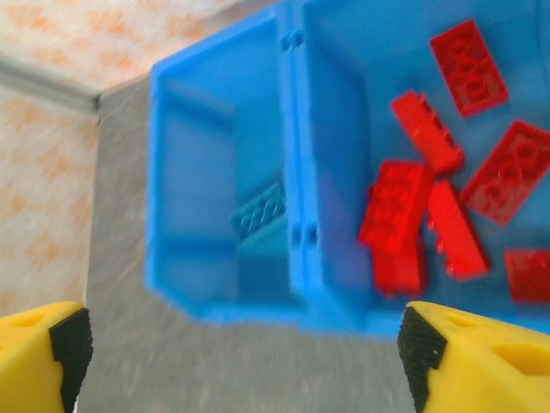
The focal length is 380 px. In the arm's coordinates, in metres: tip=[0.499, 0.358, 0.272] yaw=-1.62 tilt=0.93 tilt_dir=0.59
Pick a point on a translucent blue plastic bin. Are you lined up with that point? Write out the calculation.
Translucent blue plastic bin: at (283, 96)
Spot straight below the gripper: (453, 285)
Error right in the picture ~ -0.069 m
Error up in the picture ~ 0.127 m
Picture right, in the arm's axes = (cos(yaw), sin(yaw)) = (cos(-1.62), sin(-1.62)) = (-0.049, -0.999)
Picture up, in the arm's axes = (-sin(yaw), cos(yaw)) = (0.999, -0.049)
Move = error right * picture right + error up * picture up = -0.069 * (-0.049, -0.999) + 0.127 * (0.999, -0.049) = (0.130, 0.063) m
Target = tip + move = (0.499, 0.358) + (0.130, 0.063) = (0.629, 0.421) m
Length of the move = sqrt(0.130**2 + 0.063**2) = 0.144 m
Lined up (within 0.02 m)? 0.144 >= 0.02, so no
